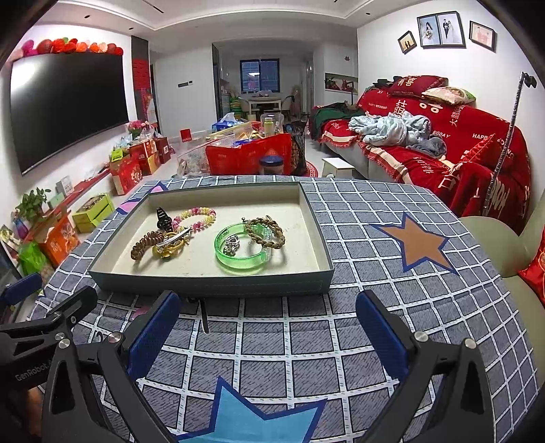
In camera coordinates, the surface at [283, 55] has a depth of 4.33 m.
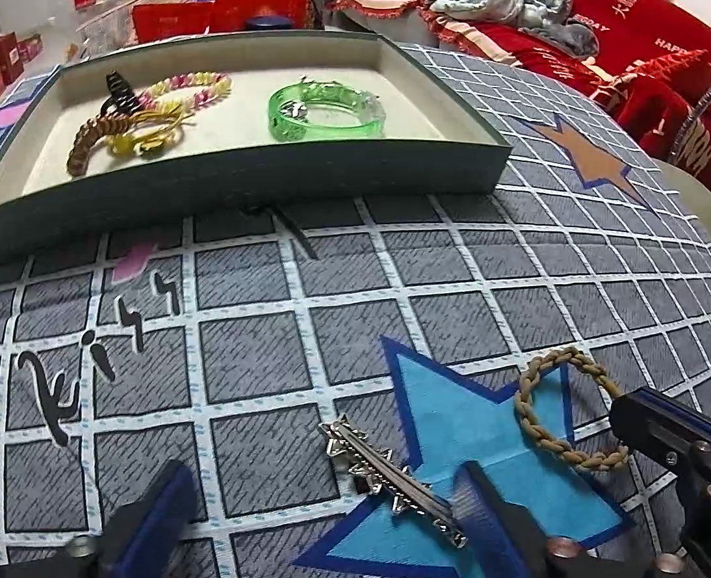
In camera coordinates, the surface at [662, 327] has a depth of 0.20 m.
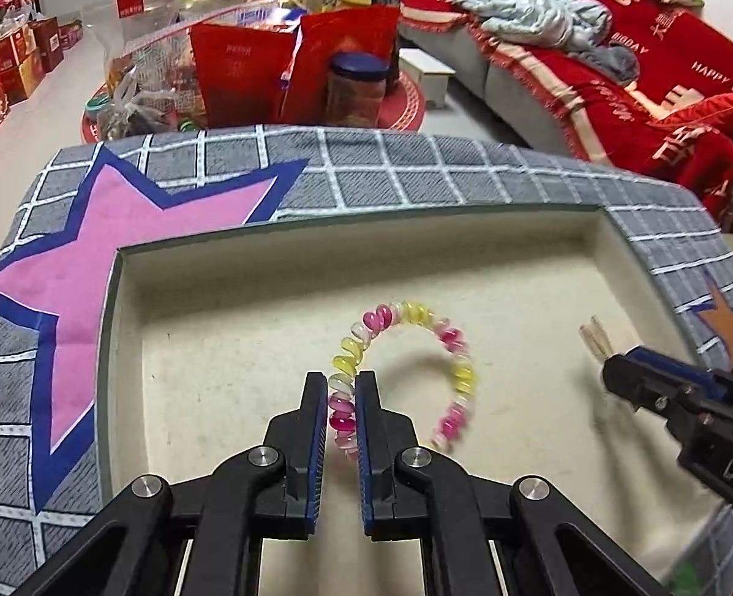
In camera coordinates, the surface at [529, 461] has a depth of 0.15 m.
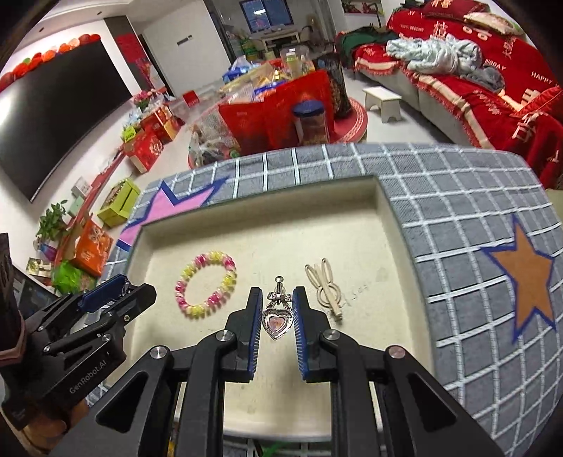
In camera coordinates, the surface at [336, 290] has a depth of 0.17 m.
